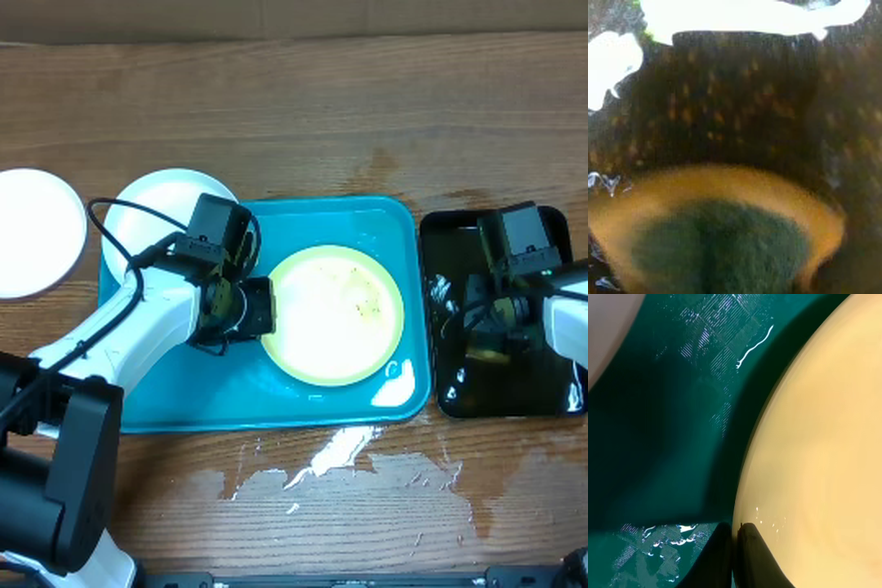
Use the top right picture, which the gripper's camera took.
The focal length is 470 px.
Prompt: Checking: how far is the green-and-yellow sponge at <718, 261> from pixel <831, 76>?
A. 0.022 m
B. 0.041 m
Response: B. 0.041 m

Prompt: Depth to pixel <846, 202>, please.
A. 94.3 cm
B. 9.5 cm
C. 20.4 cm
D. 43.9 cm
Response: B. 9.5 cm

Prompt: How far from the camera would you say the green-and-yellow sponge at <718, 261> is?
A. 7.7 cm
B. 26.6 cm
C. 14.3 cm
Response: A. 7.7 cm

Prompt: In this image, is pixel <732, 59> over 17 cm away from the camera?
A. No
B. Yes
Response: A. No

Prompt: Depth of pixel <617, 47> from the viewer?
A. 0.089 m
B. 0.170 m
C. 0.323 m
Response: A. 0.089 m

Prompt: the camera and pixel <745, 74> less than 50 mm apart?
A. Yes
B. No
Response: B. No

